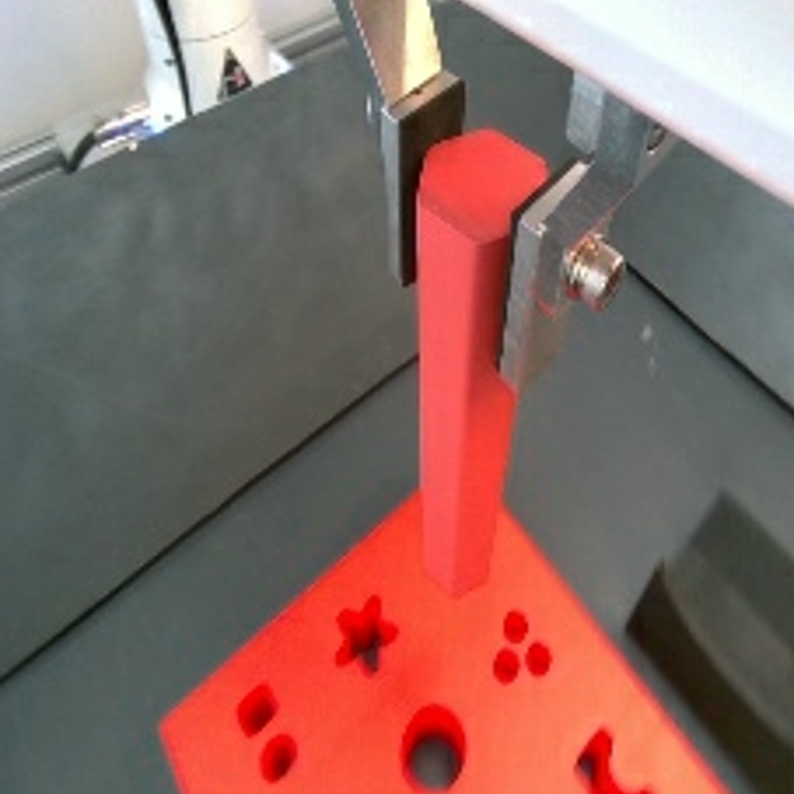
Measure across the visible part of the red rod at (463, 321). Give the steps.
Actual size ≈ 15.2 cm
Edge pixels: (430, 572), (489, 132)
Size in pixels = sqrt((489 - 430)^2 + (572 - 132)^2) = 444 px
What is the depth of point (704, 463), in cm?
45.6
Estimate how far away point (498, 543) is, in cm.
36.7
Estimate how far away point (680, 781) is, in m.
0.299
